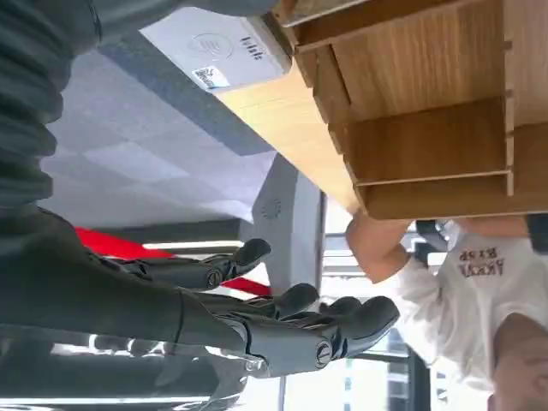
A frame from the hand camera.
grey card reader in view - Yes.
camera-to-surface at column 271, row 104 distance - 398 millimeters.
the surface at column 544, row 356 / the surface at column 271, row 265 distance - 1096 millimeters.
